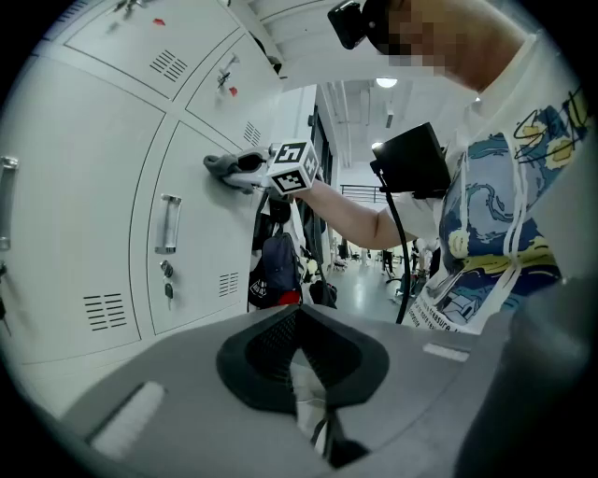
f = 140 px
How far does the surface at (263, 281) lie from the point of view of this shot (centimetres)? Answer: Approximately 89.9 cm.
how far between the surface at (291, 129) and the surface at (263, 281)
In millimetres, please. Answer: Around 1624 mm.
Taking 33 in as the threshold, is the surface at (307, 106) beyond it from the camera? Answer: yes
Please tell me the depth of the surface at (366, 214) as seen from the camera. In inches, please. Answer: Looks like 13.3 in.
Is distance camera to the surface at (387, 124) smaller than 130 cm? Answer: no
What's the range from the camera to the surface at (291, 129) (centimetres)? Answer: 139.1 cm from the camera.
